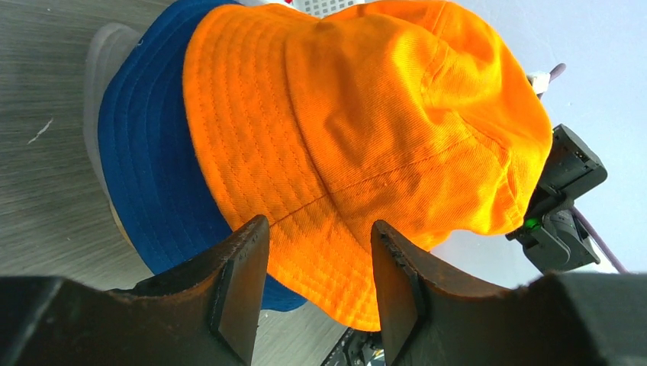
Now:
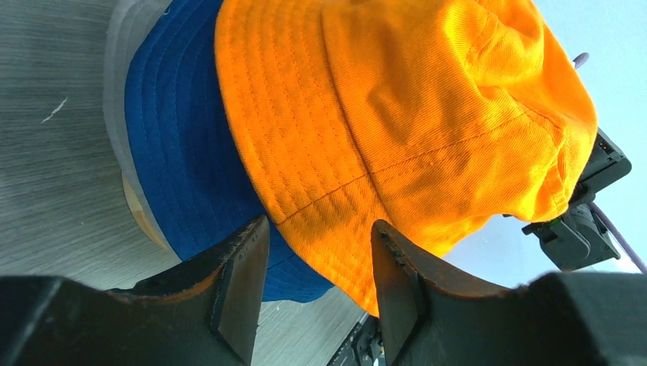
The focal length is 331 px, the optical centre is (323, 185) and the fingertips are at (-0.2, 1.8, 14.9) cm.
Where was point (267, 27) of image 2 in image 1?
[233, 56]
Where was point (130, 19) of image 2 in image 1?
[108, 48]
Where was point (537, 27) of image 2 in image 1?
[492, 49]
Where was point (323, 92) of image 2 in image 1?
[283, 119]
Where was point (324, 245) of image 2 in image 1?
[292, 261]
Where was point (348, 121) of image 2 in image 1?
[307, 146]
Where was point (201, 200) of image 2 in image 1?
[173, 220]
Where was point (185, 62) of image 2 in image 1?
[155, 91]
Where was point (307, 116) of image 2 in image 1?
[269, 141]
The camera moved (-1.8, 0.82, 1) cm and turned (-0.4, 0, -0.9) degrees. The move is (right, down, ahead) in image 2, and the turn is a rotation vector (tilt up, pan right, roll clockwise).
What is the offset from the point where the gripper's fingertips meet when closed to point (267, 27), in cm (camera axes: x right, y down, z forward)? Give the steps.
Same point in image 1: (233, 56)
Lens distortion: small
Without the rotation = (233, 56) rotated by (0.4, 0, 0.9) degrees = (235, 52)
Parallax in x = 235 - 267 = -32 px
Pixels from centre = 235 - 323 = -88 px
Depth = (focal length * move right - pixels from centre * move ahead) / parallax = (331 * (-1.8) - (-88) * 1) / (-32) = (-595.8 - (-88)) / (-32) = -507.8 / (-32) = 15.9 cm
Right of the camera = (x - centre x) * depth / focal length = (267 - 323) * 15.9 / 331 = -2.7 cm
Down from the camera = (y - centre y) * depth / focal length = (27 - 185) * 15.9 / 331 = -7.6 cm
Offset = (right, down, depth) - fingertips = (-2.7, -7.6, 15.9) - (-0.2, 1.8, 14.9) = (-2.5, -9.4, 1.0) cm
Between the fingers? no
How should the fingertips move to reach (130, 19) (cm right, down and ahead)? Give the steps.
Same point in image 1: (108, 48)
Lens distortion: small
Without the rotation = (108, 48) rotated by (0.4, 0, 0.9) degrees = (110, 42)
Parallax in y = 42 - 19 = 23 px
Pixels from centre = 42 - 185 = -143 px
Depth = (focal length * move down - pixels from centre * move ahead) / parallax = (331 * 0.82 - (-143) * 1) / 23 = (271.42 - (-143)) / 23 = 414.42 / 23 = 18.0 cm
Right of the camera ~ -10.6 cm
Down from the camera ~ -9.2 cm
Offset = (right, down, depth) - fingertips = (-10.6, -9.2, 18.0) - (-0.2, 1.8, 14.9) = (-10.4, -11.0, 3.1) cm
Between the fingers? no
